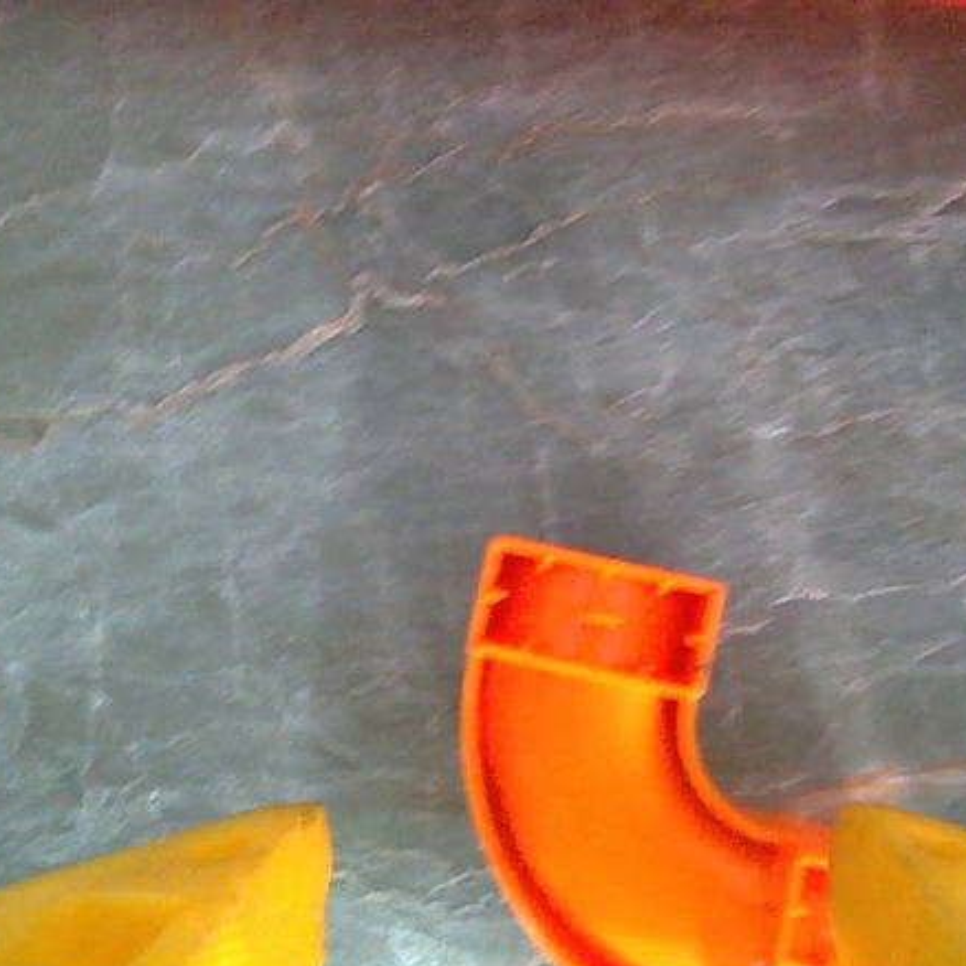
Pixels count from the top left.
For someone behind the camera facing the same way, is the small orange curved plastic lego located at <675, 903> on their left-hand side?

No

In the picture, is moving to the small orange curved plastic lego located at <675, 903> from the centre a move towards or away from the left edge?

Away from

